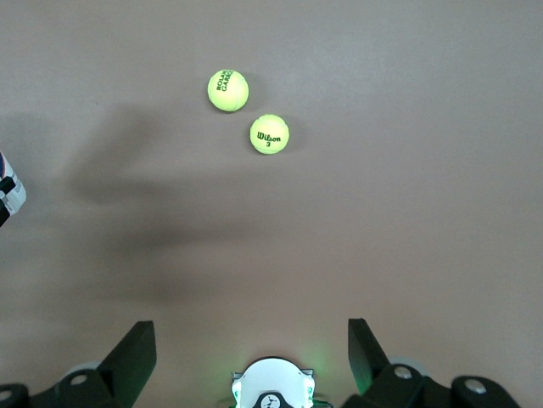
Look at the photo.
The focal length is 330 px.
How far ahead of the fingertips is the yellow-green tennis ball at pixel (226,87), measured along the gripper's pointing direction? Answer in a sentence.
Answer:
In the pointing direction, the distance still to close between the jaws and the yellow-green tennis ball at pixel (226,87) is 15.2 inches.
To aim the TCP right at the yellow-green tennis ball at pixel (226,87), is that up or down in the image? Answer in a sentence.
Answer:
In my own camera frame, to point at the yellow-green tennis ball at pixel (226,87) I have to go up.
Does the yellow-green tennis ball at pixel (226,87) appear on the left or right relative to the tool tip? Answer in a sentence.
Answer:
Measured against the claw, the yellow-green tennis ball at pixel (226,87) lies left.
